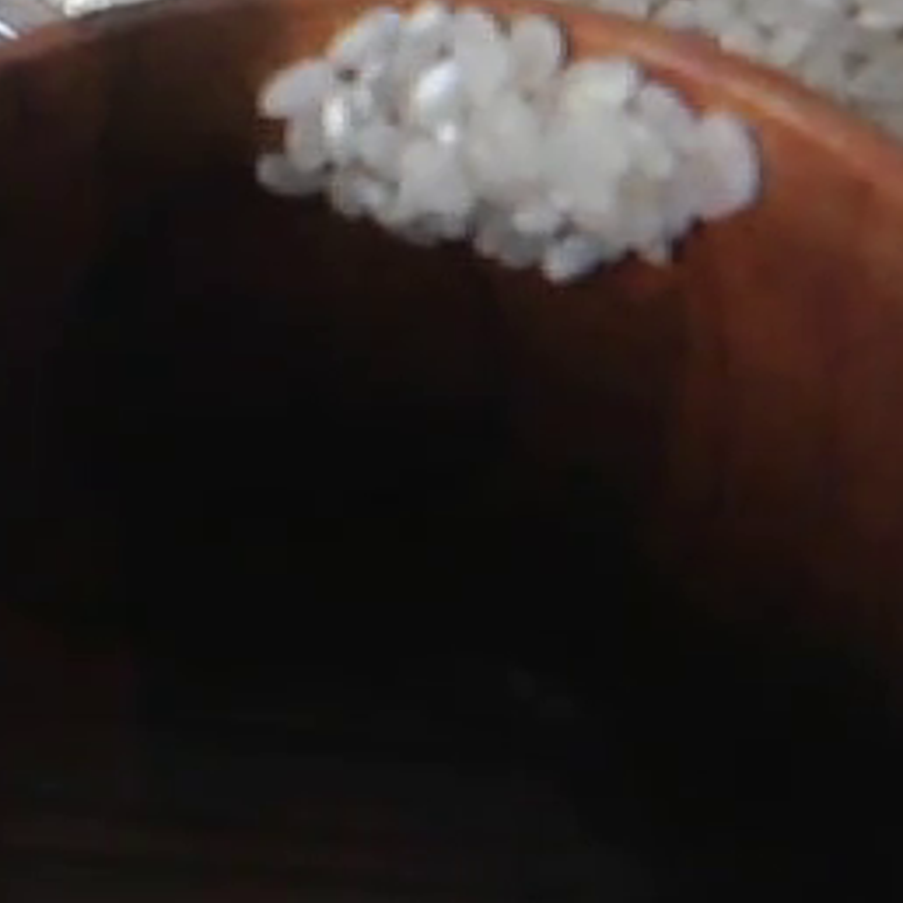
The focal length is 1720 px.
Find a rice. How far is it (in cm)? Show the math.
Location: (439, 120)
Edge pixels: (282, 72), (746, 205)
Size in pixels = √((746 − 282)² + (205 − 72)²) = 483 px
True size ≈ 3.0 cm
Depth = focal length × true size ÷ size in pixels = 1720 × 3.0 ÷ 483 = 10.7 cm
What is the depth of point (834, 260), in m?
0.100
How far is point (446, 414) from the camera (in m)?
0.120
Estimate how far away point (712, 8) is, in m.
0.135
